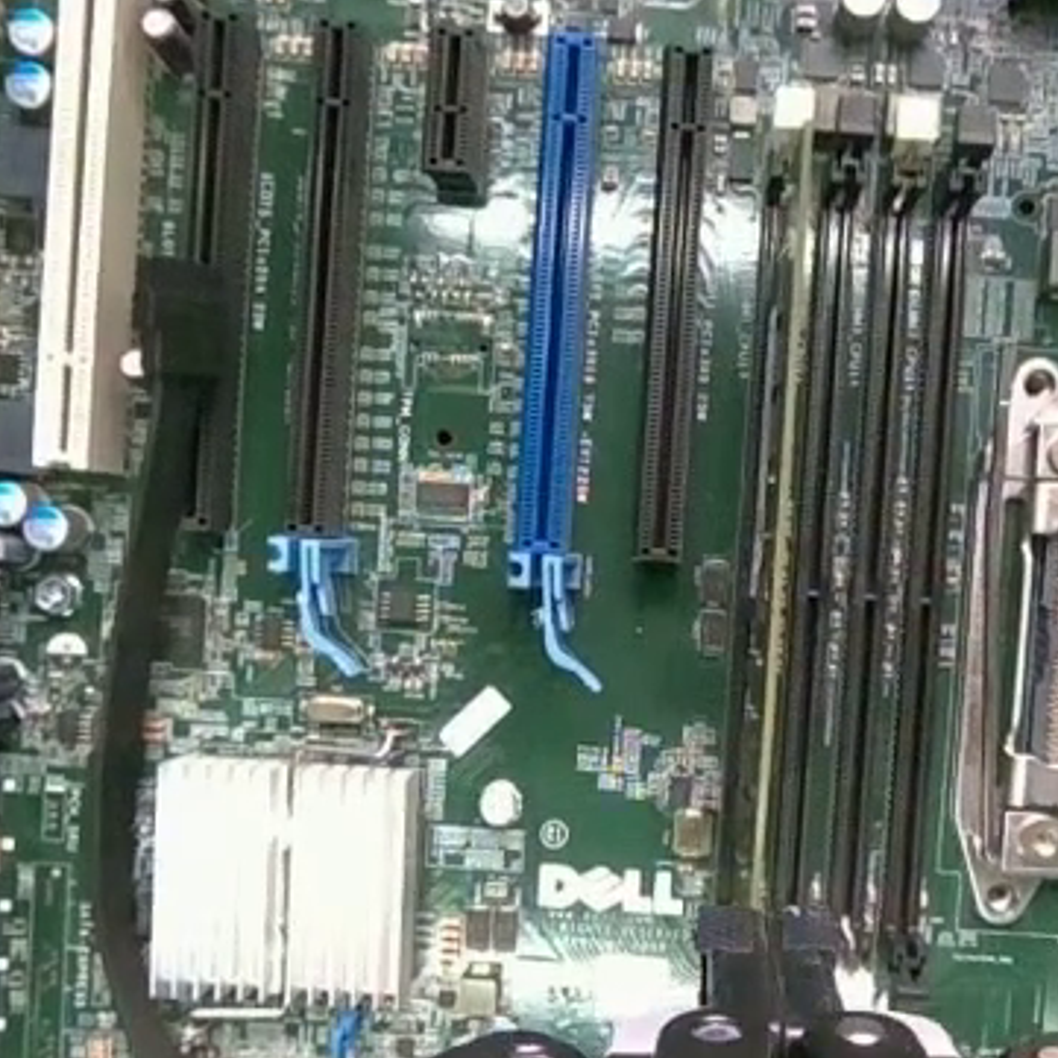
Operator: left or right: which way does the heatsink at <279, 901> go to reach the motherboard at <807, 341>?
Robot: right
Operator: The heatsink at <279, 901> is the goal: which vertical direction on screen gets the motherboard at <807, 341> there?
Robot: down
Operator: I'm curious, is the heatsink at <279, 901> wider than 2 cm?
Robot: yes
